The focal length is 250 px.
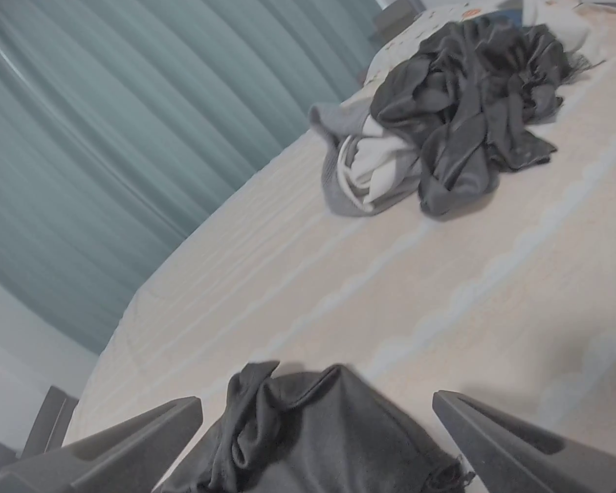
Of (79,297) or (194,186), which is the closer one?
(194,186)

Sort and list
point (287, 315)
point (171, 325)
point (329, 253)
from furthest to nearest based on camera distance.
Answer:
point (171, 325) > point (329, 253) > point (287, 315)

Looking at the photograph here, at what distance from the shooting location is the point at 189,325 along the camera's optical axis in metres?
0.377

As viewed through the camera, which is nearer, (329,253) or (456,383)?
(456,383)

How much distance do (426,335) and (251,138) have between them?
137.3 centimetres

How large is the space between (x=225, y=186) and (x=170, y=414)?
1447 mm

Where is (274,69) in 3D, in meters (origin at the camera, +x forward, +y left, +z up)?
(1.158, 0.169, 0.904)

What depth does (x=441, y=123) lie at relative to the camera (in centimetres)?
19.2

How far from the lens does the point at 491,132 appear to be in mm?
171

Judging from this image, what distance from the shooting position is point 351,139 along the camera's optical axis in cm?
25.9

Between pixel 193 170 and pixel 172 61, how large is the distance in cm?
59.2

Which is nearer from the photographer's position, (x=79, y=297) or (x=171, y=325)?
(x=171, y=325)

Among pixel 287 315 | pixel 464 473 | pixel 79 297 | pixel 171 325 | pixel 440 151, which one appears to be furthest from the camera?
pixel 79 297

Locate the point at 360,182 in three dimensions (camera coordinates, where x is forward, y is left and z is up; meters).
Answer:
(0.253, -0.053, 0.065)

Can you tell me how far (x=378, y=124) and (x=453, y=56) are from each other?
0.408 feet

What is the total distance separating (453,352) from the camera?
118 mm

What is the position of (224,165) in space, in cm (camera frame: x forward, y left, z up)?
(133.8, 45.8, 45.2)

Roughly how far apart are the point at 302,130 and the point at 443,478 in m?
1.450

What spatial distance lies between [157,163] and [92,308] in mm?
1312

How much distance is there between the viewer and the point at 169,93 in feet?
3.638

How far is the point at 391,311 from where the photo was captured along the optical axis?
0.540ft

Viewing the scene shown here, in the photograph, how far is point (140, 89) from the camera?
3.480 feet

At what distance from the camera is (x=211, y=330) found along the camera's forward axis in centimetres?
31.4
